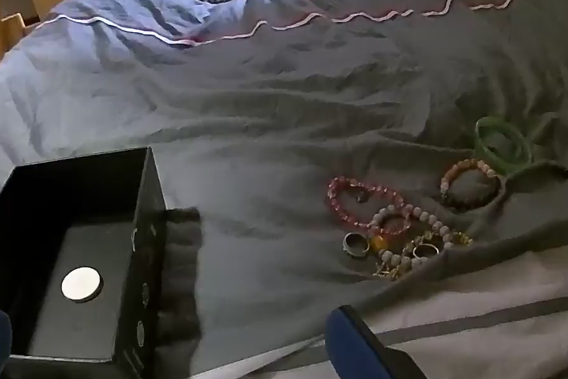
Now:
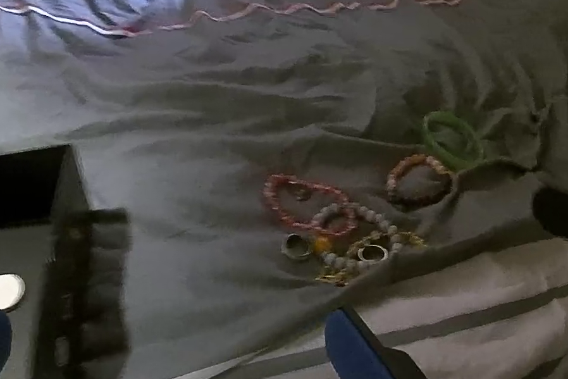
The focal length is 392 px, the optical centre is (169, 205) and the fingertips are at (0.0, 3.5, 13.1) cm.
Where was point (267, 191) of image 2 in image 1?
[330, 192]
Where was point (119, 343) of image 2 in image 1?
[192, 329]
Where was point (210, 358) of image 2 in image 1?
[275, 342]
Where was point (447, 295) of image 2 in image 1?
[493, 291]
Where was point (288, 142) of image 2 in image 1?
[349, 147]
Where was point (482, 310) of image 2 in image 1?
[525, 305]
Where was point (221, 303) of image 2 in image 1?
[287, 294]
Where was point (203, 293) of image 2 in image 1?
[271, 285]
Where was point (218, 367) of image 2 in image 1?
[282, 351]
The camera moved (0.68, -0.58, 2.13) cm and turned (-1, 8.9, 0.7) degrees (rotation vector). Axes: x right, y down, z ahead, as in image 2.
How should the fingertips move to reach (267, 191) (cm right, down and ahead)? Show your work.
Match in image 1: (330, 192)
Lens distortion: small
Without the rotation = (330, 192) rotated by (1, -8.9, -0.7) degrees = (262, 184)
Disparity in y = 184 - 191 = -7 px, too small to triangulate
Depth by eye ≈ 28.5 cm
Right of the camera = (x - centre x) * depth / focal length = (267 - 169) * 28.5 / 392 = 7.1 cm
Down from the camera = (y - centre y) * depth / focal length = (191 - 205) * 28.5 / 392 = -1.0 cm
Offset = (right, down, depth) - fingertips = (7.1, -1.0, 28.5) - (0.0, 3.5, 13.1) = (7.1, -4.5, 15.4) cm
Between the fingers? no
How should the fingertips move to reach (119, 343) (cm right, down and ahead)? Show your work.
Match in image 1: (192, 329)
Lens distortion: too large to triangulate
Depth by eye ≈ 21.4 cm
Right of the camera ≈ -2.9 cm
Down from the camera ≈ 7.9 cm
Offset = (right, down, depth) - fingertips = (-2.9, 7.9, 21.4) - (0.0, 3.5, 13.1) = (-2.9, 4.4, 8.3) cm
Between the fingers? no
